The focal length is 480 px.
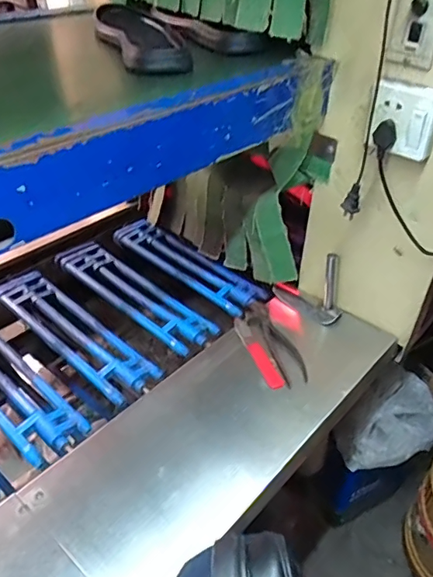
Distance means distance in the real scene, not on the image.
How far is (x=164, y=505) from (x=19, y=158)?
43.4cm

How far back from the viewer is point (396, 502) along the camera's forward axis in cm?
132.2

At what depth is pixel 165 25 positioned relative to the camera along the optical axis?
0.75 m

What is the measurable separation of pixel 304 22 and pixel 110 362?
0.60 meters

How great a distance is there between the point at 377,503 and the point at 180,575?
0.98 meters

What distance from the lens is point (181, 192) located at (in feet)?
3.42

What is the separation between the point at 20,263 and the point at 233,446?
0.64 meters

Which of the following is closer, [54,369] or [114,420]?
[114,420]

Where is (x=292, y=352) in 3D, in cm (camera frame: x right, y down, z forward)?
(12.9, 10.8, 80.0)

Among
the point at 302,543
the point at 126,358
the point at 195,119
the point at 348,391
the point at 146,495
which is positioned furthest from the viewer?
the point at 302,543

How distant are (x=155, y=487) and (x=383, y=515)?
0.97m

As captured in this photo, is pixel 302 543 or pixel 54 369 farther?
pixel 302 543

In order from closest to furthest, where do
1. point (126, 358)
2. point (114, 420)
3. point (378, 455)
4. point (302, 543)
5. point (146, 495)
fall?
point (146, 495), point (114, 420), point (126, 358), point (378, 455), point (302, 543)

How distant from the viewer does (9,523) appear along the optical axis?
23.05 inches

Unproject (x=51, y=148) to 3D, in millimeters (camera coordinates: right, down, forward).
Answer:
(-138, -117, 421)

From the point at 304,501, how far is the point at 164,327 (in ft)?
2.53

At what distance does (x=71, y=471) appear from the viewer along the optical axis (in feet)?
2.06

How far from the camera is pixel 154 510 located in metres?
0.60

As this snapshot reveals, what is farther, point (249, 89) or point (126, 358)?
point (126, 358)

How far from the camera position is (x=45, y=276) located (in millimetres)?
1024

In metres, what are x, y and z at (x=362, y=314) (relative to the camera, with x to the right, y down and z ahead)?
(0.273, 0.048, 0.873)

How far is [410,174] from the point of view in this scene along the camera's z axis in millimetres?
663

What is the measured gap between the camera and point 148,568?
54.6 cm
